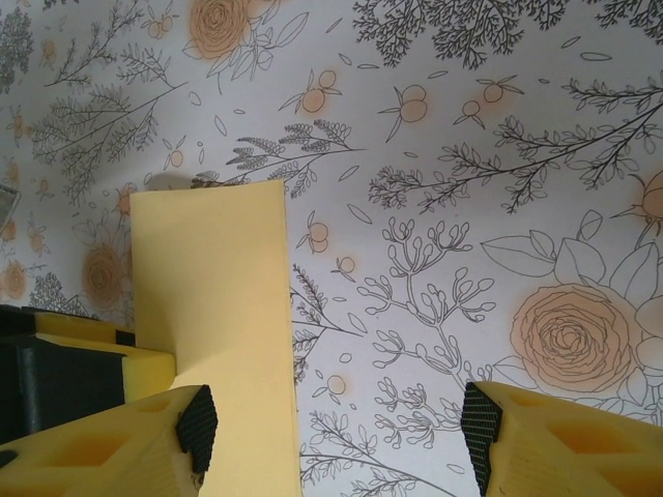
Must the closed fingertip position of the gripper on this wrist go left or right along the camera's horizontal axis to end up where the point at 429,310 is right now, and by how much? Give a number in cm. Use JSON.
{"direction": "right", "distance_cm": 3.7}

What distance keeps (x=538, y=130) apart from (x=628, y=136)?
2.7 cm

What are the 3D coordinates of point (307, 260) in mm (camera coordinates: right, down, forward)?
(-13, 6, 188)

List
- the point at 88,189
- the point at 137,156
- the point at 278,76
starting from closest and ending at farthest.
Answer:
the point at 278,76, the point at 137,156, the point at 88,189

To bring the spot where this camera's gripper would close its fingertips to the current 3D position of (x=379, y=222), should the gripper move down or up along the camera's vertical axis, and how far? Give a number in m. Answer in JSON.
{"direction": "up", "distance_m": 0.047}

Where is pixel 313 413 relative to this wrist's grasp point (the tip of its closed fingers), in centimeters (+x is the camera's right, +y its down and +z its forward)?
(-1.1, 4.2, 9.6)

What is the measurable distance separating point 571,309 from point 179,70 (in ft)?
0.73

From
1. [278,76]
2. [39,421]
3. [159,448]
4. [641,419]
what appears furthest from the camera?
[278,76]

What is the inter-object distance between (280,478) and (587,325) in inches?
6.14

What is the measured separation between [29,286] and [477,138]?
1.059 feet

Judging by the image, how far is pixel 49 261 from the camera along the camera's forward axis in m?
0.28

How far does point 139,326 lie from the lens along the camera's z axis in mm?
227

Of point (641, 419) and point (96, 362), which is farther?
point (96, 362)

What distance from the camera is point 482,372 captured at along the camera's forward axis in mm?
155

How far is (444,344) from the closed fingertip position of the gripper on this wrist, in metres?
0.08

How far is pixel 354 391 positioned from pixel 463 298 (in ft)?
0.21

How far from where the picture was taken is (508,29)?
5.79 inches

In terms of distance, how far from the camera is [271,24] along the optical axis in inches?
7.63

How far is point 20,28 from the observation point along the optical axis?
0.29 meters

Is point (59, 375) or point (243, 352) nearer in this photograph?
point (59, 375)

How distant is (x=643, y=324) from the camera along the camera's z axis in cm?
13.1

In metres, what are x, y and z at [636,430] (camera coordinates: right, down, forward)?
(0.050, 0.030, 0.066)

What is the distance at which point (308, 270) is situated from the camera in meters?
0.19

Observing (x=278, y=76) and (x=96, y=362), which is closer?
(x=96, y=362)

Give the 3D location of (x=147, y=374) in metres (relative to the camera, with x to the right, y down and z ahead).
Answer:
(-0.087, 0.058, 0.186)

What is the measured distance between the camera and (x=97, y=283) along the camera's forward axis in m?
0.26
